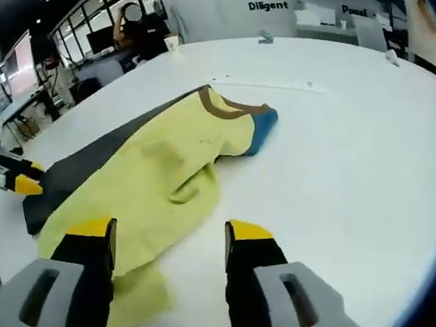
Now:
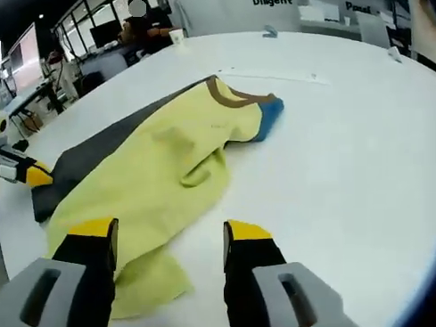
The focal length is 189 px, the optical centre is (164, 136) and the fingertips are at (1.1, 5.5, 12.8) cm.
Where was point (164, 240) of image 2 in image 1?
[152, 256]
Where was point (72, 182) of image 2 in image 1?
[63, 193]
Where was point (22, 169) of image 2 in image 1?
[11, 177]
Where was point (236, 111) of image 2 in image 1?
[229, 123]
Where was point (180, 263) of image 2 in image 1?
[168, 279]
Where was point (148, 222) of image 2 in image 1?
[136, 238]
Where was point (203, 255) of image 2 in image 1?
[192, 272]
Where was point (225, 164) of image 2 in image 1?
[215, 180]
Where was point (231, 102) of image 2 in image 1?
[224, 113]
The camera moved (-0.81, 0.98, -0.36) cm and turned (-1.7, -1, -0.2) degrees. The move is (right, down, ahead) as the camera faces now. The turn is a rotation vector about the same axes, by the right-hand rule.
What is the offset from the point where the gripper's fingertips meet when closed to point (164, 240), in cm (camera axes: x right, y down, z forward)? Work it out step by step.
Match in image 1: (152, 256)
Lens distortion: too large to triangulate
Estimated depth ≈ 15.1 cm
Right of the camera ≈ 0.0 cm
Down from the camera ≈ 9.3 cm
From the fingertips = (right, down, depth) − fingertips = (0.0, 9.3, 15.1) − (1.1, 5.5, 12.8) = (-1.1, 3.8, 2.3) cm
Between the fingers? no
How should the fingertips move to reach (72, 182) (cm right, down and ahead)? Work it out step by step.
Match in image 1: (63, 193)
Lens distortion: too large to triangulate
Estimated depth ≈ 25.0 cm
Right of the camera ≈ -13.5 cm
Down from the camera ≈ 6.8 cm
From the fingertips = (right, down, depth) − fingertips = (-13.5, 6.8, 25.0) − (1.1, 5.5, 12.8) = (-14.6, 1.3, 12.2) cm
Between the fingers? no
